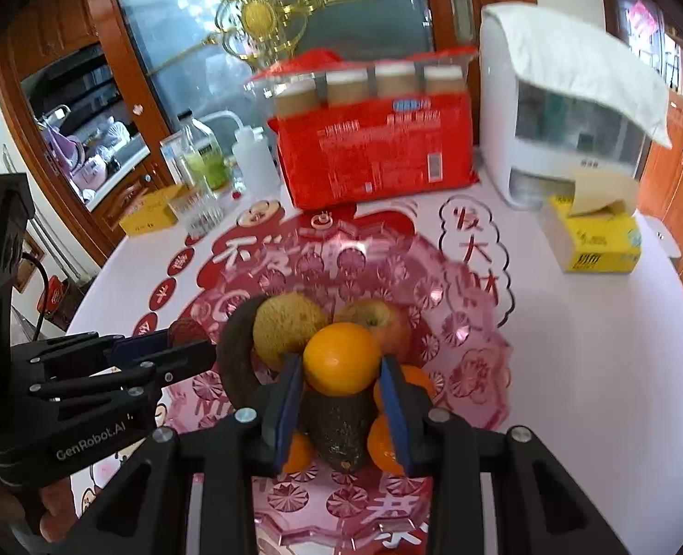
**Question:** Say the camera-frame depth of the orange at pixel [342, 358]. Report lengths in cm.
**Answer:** 10.8 cm.

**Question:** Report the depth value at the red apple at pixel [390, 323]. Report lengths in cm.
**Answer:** 20.9 cm.

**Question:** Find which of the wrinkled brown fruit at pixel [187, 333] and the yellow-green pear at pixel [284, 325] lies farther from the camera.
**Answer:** The yellow-green pear.

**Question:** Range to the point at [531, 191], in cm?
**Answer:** 31.3 cm.

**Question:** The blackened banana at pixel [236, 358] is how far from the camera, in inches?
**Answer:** 8.6 in.

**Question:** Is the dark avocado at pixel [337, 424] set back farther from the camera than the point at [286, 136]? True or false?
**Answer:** False.

